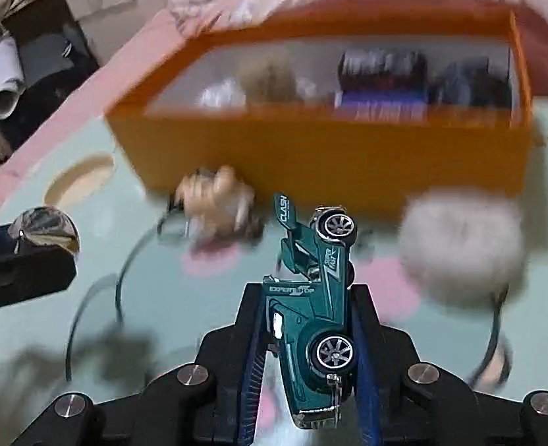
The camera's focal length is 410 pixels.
For my depth test, please say which of the spot at [123, 73] and the spot at [172, 299] is the farther object. Answer in a sentence.
Out of the spot at [123, 73] and the spot at [172, 299], the one further from the camera is the spot at [123, 73].
Estimate how far from the lens the spot at [52, 431] is. Answer in a sentence.
The range from the camera to the spot at [52, 431] is 60 mm.
Length of the straight line joining the spot at [52, 431] and the spot at [464, 305]? Answer in a sentence.
A string stretched from the spot at [52, 431] to the spot at [464, 305] would measure 153 mm.
